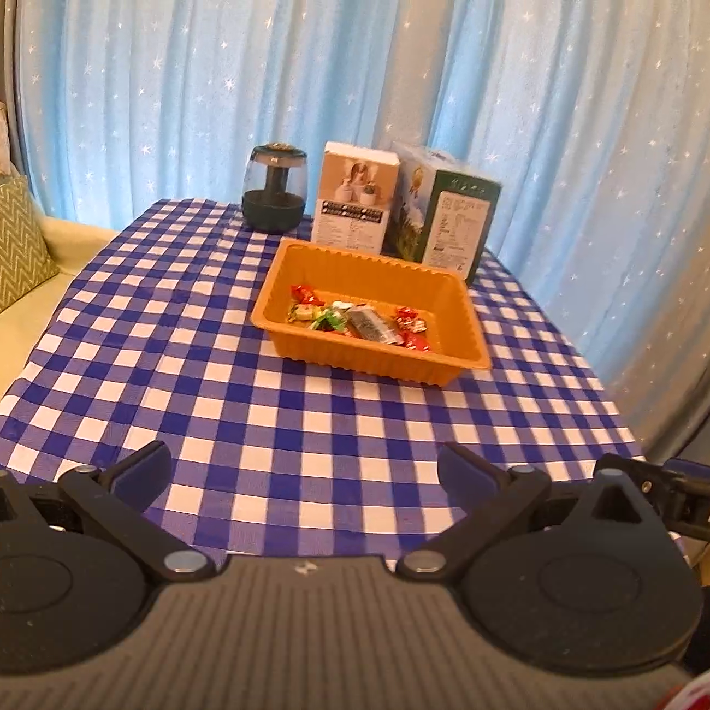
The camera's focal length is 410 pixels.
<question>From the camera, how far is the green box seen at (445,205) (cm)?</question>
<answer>Around 60.5 cm.</answer>
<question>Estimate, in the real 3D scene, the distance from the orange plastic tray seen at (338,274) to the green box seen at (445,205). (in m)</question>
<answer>Just about 0.217 m.</answer>
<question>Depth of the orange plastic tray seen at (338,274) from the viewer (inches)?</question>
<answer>I'd say 23.2 in.</answer>
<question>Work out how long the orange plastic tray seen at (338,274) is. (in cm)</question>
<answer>My estimate is 27.6 cm.</answer>
